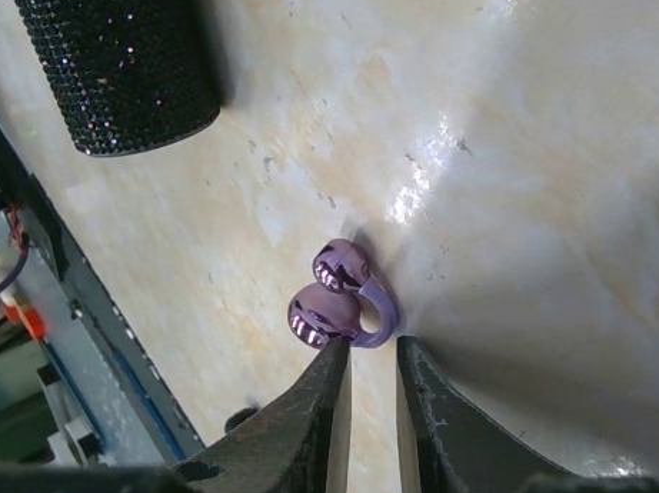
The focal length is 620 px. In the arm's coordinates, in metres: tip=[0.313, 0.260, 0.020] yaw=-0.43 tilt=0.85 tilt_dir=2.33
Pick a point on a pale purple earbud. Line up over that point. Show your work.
Pale purple earbud: at (340, 309)
Going straight down, the gripper lands at: (382, 343)
Error right in the image ≈ -0.007 m
Error up in the image ≈ 0.009 m
Image right, in the arm's axes = (cos(yaw), sin(yaw)) = (cos(-0.43), sin(-0.43)) = (0.909, -0.417)
Image up, in the arm's axes = (-sin(yaw), cos(yaw)) = (0.417, 0.909)
Move = error right * image right + error up * image up = -0.007 * (0.909, -0.417) + 0.009 * (0.417, 0.909) = (-0.003, 0.011) m
New position = tip + move = (0.313, 0.260) + (-0.003, 0.011) = (0.310, 0.271) m
Distance to move = sqrt((-0.003)^2 + 0.011^2) = 0.011 m
Already lined up (within 0.02 m)? 0.011 < 0.02, so yes
